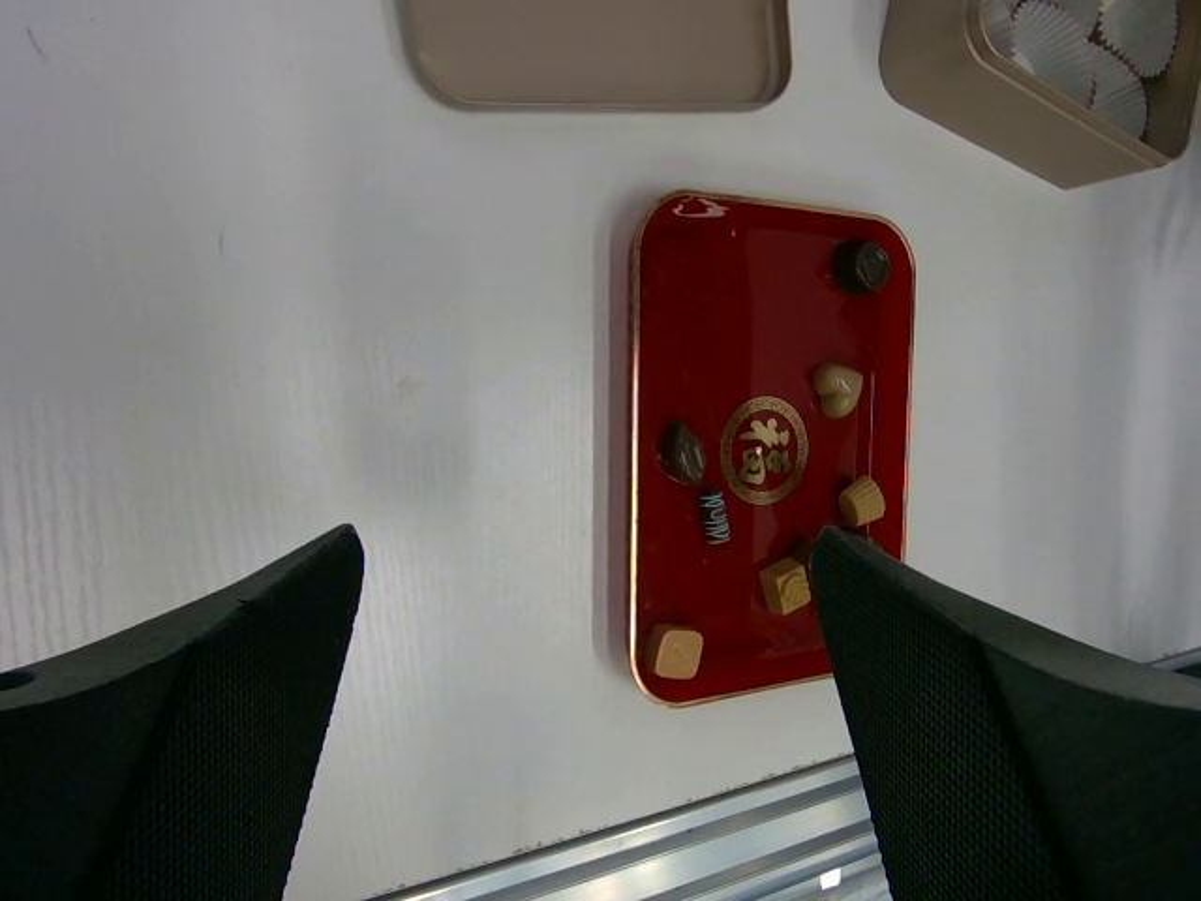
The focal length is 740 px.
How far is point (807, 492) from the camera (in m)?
0.392
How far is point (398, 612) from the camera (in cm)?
30.8
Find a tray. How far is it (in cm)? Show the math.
Pixel: (740, 308)
Edges: (769, 686), (772, 202)
Apparent span = sqrt((772 - 769)^2 + (686 - 202)^2) = 484 px
True span: about 23.9 cm
Depth = focal length * true span / apparent span = 740 * 23.9 / 484 = 36.5 cm
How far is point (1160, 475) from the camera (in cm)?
53.1
